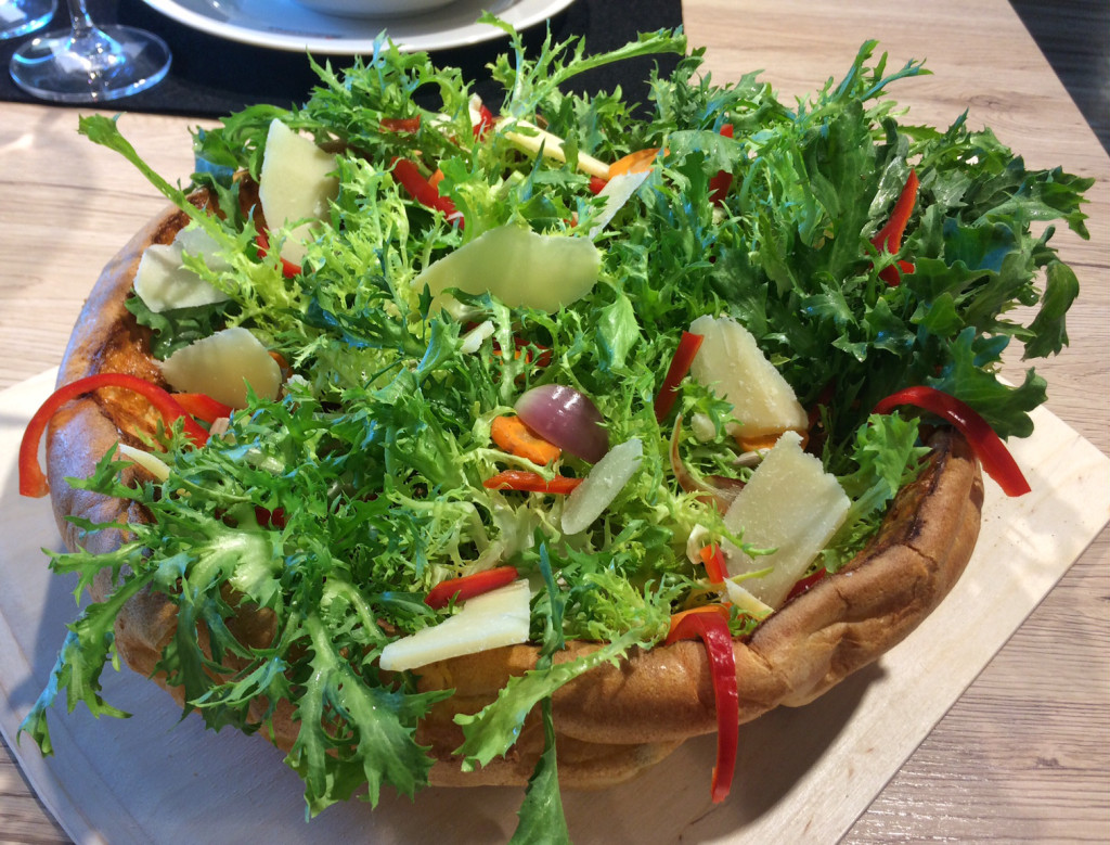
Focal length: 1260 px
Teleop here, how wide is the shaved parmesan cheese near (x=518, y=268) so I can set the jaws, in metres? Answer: About 0.025 m.
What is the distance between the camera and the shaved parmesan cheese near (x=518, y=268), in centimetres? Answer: I'd say 40.5 cm.
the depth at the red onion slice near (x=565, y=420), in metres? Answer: 0.383 m or so.
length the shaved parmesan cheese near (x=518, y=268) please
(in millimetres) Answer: It measures roughly 59 mm.
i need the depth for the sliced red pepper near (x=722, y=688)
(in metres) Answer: Looks like 0.345 m.
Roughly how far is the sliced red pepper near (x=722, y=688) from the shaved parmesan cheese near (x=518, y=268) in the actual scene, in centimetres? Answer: The distance is about 14.8 cm.
